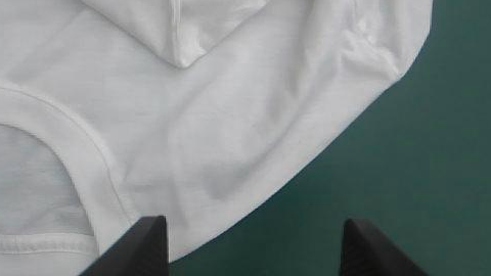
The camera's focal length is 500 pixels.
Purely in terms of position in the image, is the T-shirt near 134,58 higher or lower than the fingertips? Higher
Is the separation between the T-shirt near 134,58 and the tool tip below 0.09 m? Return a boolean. False
